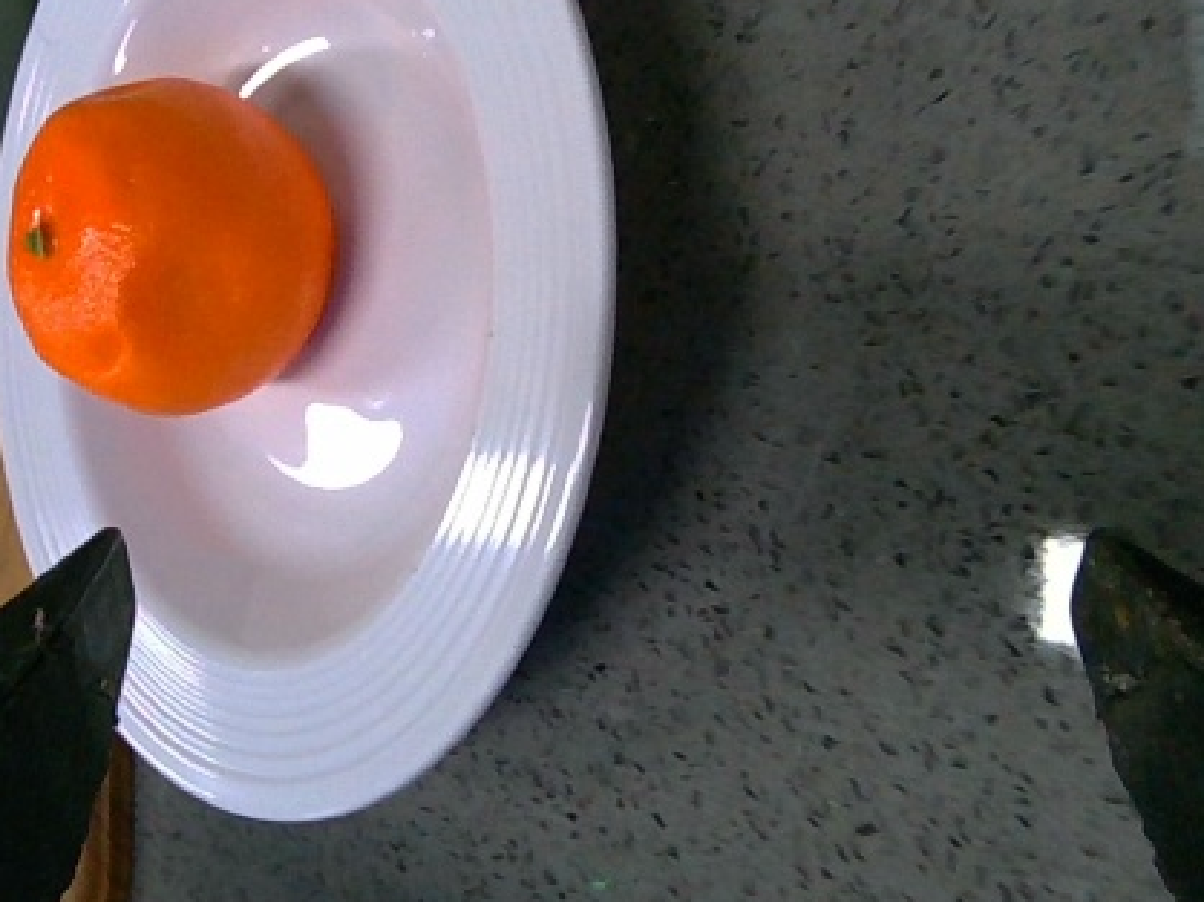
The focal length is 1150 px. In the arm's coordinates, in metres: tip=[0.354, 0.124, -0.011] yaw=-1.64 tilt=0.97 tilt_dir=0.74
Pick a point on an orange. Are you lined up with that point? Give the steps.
Orange: pixel (174, 240)
Spot straight below the gripper: (1002, 506)
Error right in the picture ≈ -0.138 m
Error up in the picture ≈ 0.045 m
Picture right, in the arm's axes = (cos(yaw), sin(yaw)) = (cos(-1.64), sin(-1.64)) = (-0.069, -0.998)
Picture up, in the arm's axes = (-sin(yaw), cos(yaw)) = (0.998, -0.069)
Move = error right · picture right + error up · picture up = -0.138 · (-0.069, -0.998) + 0.045 · (0.998, -0.069) = (0.054, 0.135) m
New position = tip + move = (0.354, 0.124) + (0.054, 0.135) = (0.408, 0.259) m
Length of the move = √(0.054² + 0.135²) = 0.145 m
Lined up (within 0.02 m)? 0.145 ≥ 0.02, so no
